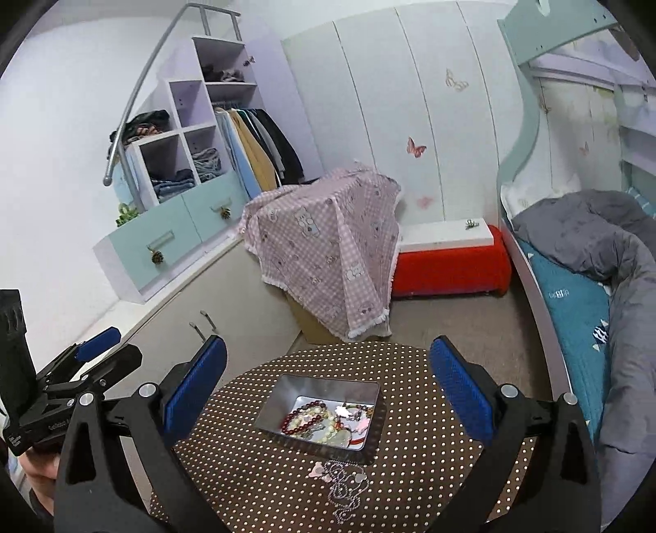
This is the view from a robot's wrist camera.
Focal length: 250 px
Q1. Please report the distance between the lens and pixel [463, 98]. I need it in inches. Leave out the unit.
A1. 41.3

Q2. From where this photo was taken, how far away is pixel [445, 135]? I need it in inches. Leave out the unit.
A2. 48.0

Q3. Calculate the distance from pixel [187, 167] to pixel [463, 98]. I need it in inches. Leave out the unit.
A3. 59.2

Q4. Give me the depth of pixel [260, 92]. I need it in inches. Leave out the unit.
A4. 52.7

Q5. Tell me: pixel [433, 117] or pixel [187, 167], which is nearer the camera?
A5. pixel [187, 167]

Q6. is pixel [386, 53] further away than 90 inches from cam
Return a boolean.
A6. false

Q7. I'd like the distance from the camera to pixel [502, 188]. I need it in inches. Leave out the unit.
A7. 46.9

